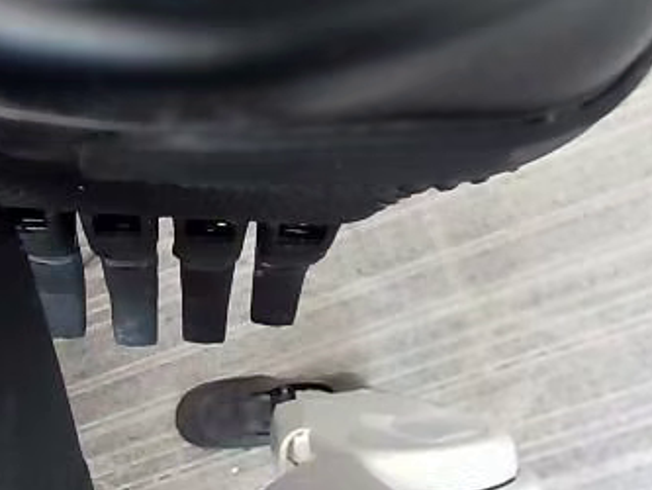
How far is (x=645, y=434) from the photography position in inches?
23.78

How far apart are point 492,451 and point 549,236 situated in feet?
1.208

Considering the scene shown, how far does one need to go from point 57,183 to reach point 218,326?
96 mm

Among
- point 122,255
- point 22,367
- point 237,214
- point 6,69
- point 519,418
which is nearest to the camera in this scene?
point 6,69

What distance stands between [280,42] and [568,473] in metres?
0.629

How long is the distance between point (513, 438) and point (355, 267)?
21.5 centimetres

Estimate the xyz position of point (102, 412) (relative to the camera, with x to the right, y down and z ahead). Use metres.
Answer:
(-0.229, 0.174, 0.574)

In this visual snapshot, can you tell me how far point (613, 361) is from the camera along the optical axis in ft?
1.998

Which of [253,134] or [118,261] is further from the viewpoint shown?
[118,261]

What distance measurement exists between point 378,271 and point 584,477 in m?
0.262

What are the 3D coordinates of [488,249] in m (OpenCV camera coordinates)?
(0.151, 0.006, 0.612)

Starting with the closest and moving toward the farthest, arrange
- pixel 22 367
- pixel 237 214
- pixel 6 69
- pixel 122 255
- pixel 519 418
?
1. pixel 6 69
2. pixel 22 367
3. pixel 237 214
4. pixel 122 255
5. pixel 519 418

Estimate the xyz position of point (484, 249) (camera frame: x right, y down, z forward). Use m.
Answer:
(0.147, 0.006, 0.611)

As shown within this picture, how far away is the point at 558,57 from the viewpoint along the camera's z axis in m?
0.068

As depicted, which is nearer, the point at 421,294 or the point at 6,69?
the point at 6,69

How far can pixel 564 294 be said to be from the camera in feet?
2.011

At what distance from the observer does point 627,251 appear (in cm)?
62.1

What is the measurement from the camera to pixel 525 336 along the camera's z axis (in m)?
0.606

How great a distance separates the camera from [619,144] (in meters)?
0.633

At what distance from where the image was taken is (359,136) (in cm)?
6.7

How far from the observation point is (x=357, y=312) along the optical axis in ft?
1.956

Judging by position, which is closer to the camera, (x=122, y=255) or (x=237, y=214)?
(x=237, y=214)
